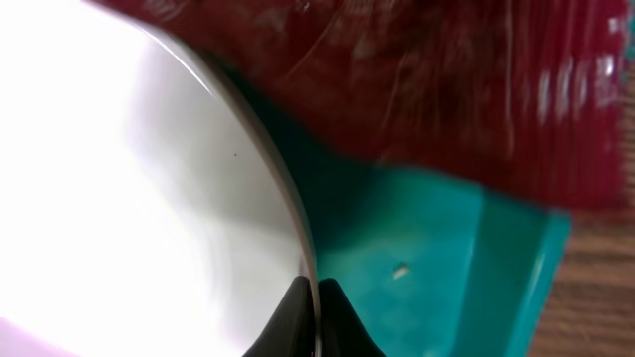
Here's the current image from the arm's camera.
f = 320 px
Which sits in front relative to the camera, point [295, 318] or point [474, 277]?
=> point [295, 318]
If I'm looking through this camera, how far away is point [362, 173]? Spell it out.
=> ten centimetres
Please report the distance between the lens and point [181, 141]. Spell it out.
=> ten centimetres
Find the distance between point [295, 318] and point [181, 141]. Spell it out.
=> six centimetres
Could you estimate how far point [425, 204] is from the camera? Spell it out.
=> ten centimetres
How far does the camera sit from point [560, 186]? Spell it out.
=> nine centimetres
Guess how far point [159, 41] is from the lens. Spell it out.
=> nine centimetres
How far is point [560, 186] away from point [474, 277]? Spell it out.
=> four centimetres
